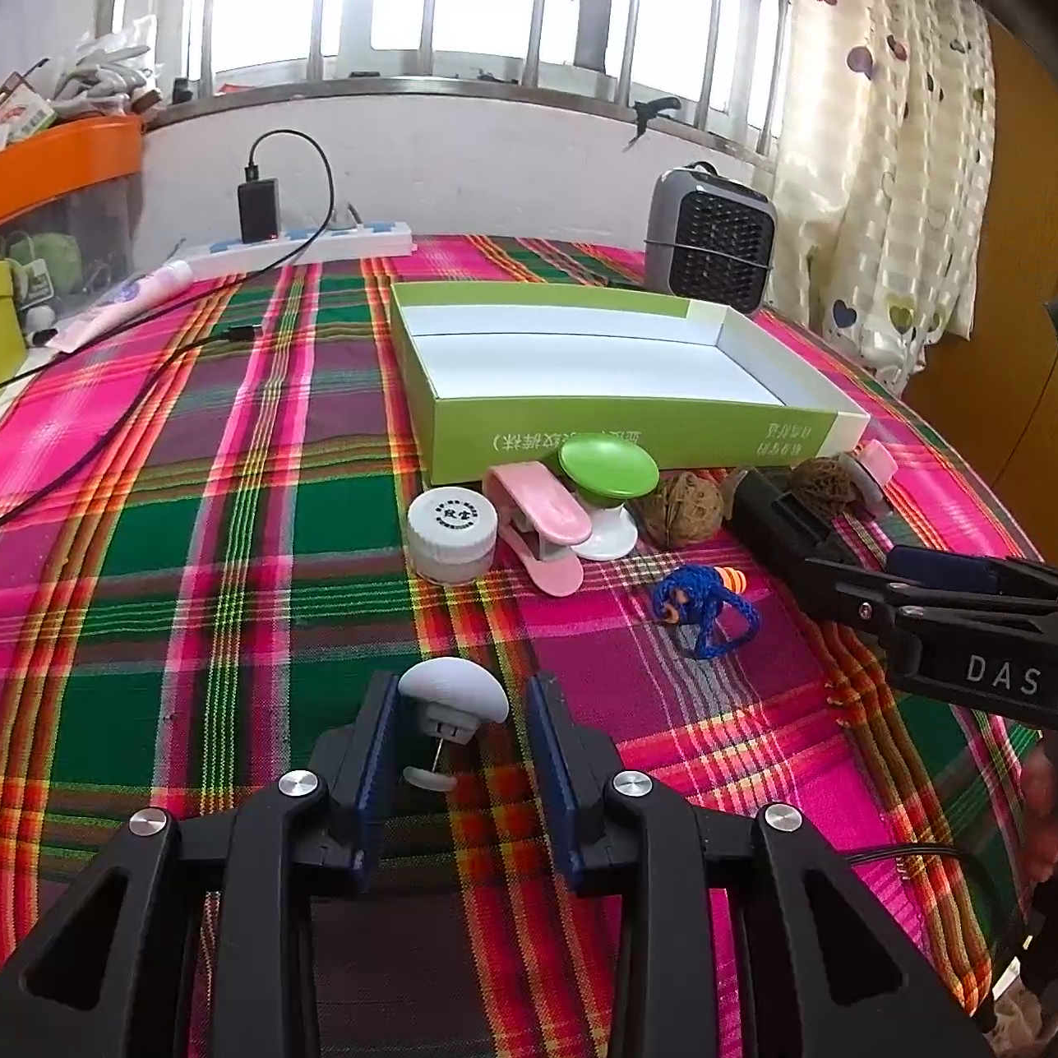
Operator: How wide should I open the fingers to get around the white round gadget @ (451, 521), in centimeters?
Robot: 2.6
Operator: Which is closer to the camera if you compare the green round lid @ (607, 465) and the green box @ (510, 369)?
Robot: green round lid
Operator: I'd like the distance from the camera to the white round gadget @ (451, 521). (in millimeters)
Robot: 147
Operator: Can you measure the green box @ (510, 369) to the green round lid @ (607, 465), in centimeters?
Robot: 12.3
